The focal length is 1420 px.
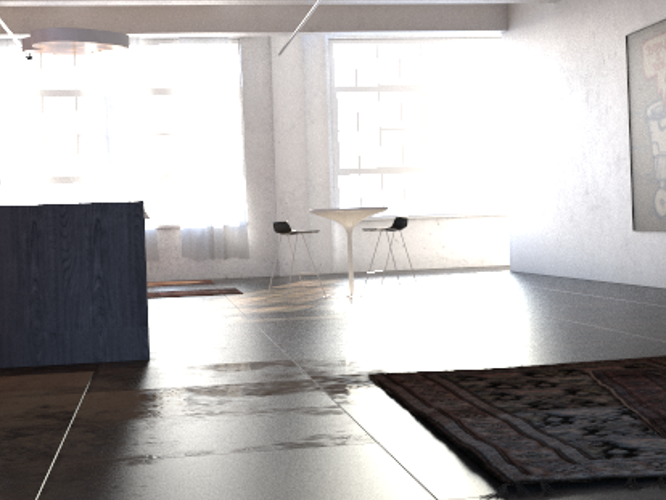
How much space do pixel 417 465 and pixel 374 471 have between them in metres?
0.16

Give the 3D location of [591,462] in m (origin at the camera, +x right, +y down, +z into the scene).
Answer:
(0.78, 0.64, 4.28)

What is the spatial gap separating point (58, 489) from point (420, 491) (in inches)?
44.6

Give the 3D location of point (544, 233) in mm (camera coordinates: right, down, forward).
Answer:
(2804, -212, 18728)

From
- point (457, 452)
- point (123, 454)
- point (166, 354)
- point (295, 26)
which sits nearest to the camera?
point (457, 452)

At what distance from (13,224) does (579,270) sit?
32.2 ft

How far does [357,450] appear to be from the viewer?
4874mm

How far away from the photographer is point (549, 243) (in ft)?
60.7

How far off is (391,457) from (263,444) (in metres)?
0.61

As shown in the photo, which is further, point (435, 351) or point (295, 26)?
point (295, 26)

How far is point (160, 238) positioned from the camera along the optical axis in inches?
882

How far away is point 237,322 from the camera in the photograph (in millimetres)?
11866

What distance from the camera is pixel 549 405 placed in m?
5.57

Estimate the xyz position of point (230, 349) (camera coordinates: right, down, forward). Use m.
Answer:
(-0.64, 0.63, 9.21)

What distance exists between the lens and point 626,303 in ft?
39.8

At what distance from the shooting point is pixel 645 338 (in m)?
8.64

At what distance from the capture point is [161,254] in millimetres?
22408

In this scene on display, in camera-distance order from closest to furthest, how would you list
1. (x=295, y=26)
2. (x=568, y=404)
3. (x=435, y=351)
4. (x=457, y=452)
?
1. (x=457, y=452)
2. (x=568, y=404)
3. (x=435, y=351)
4. (x=295, y=26)

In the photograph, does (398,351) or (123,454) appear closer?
(123,454)

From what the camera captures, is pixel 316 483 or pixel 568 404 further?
pixel 568 404

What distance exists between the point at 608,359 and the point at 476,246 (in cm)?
1572

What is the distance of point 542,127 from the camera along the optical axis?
18586 mm

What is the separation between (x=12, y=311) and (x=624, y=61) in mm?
8559
